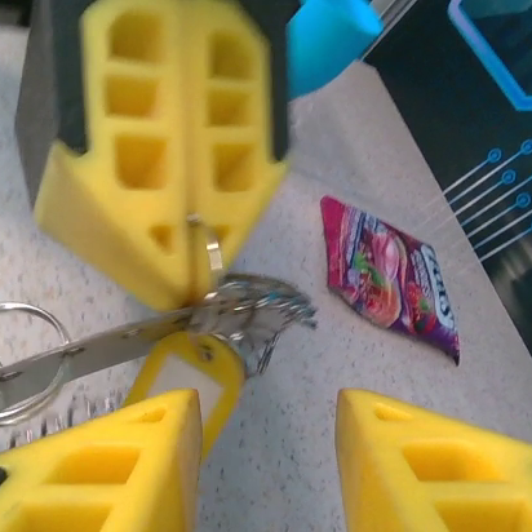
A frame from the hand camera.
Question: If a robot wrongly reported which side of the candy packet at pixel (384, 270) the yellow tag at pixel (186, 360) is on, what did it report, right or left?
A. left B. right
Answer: B

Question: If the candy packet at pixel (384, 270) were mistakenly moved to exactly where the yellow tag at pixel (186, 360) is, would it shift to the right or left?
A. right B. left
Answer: B

